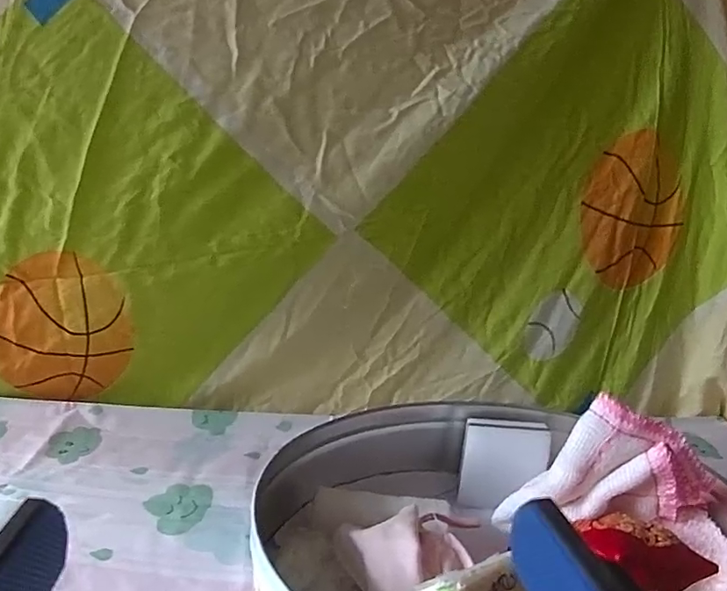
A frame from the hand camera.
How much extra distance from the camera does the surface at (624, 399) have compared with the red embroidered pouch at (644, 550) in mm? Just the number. 339
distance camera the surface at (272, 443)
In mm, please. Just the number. 427
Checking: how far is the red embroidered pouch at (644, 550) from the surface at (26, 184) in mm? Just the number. 489
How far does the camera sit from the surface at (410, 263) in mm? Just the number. 477
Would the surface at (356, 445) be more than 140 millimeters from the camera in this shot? Yep
